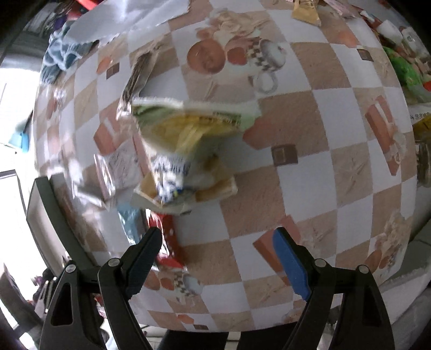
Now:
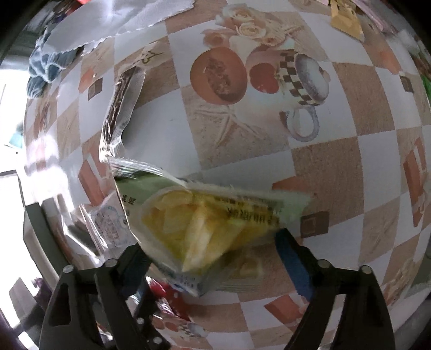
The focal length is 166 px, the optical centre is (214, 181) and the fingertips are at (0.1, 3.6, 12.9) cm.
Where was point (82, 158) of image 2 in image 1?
[98, 122]
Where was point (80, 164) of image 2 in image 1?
[97, 127]
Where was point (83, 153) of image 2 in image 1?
[100, 118]
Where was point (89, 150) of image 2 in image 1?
[106, 115]
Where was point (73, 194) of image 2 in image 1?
[86, 154]
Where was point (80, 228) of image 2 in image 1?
[89, 185]
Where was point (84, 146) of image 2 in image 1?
[102, 112]
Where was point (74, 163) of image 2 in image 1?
[90, 128]
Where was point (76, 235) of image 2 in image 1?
[85, 191]
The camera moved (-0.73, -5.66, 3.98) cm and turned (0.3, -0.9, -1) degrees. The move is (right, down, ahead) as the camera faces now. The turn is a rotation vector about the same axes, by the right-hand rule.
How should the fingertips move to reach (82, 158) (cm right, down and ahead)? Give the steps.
Match in image 1: (98, 122)
Lens distortion: too large to triangulate
Depth ≈ 13.8 cm
Right of the camera ≈ -14.6 cm
Down from the camera ≈ -2.6 cm
From the fingertips = (right, down, depth) − fingertips = (-14.6, -2.6, 13.8) − (0.1, 3.6, 12.9) = (-14.7, -6.2, 0.9) cm
Between the fingers? no
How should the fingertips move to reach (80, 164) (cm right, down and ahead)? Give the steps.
Match in image 1: (97, 127)
Lens distortion: too large to triangulate
Depth ≈ 14.0 cm
Right of the camera ≈ -15.0 cm
Down from the camera ≈ -1.9 cm
From the fingertips = (right, down, depth) − fingertips = (-15.0, -1.9, 14.0) − (0.1, 3.6, 12.9) = (-15.1, -5.5, 1.1) cm
Between the fingers? no
